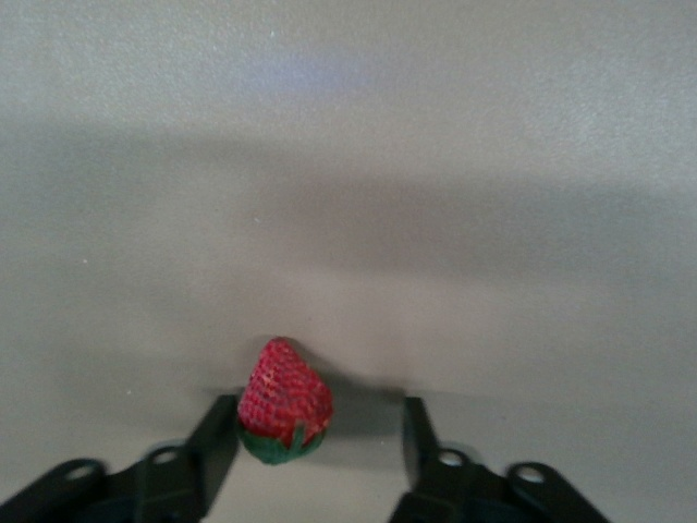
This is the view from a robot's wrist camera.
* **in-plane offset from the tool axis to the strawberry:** left by 0.010 metres; up by 0.018 metres
